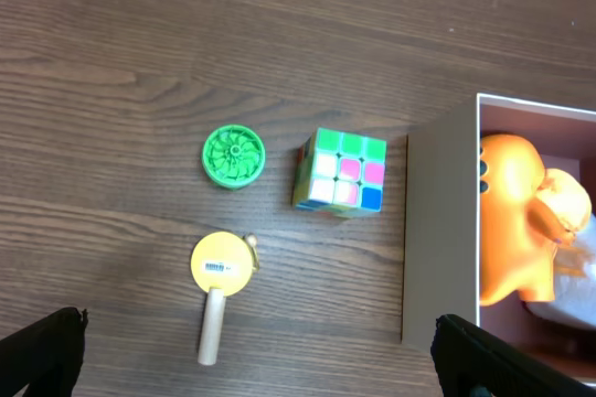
<question>Suppose the picture is rotated 180 degrees. Which side of the gripper would the colour puzzle cube at (339, 185) then be on, right or left?</question>
<answer>left</answer>
<question>Which of the orange toy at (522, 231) or the green round disc would a right-to-left scan of the image pass over first?</question>
<answer>the orange toy</answer>
<question>Suppose the orange toy and a cup placed at the exact middle of the image trade positions. Which way does the orange toy travel, right or left?</question>
<answer>left</answer>
<question>Scanning upward from the bottom edge of the image, which of the orange toy or the green round disc do you hit last?</question>
<answer>the green round disc</answer>
<question>As the camera sees it, on which side, right or left, is the green round disc free to be touched without a sideways swipe also catching the colour puzzle cube at (339, 185)?</question>
<answer>left</answer>
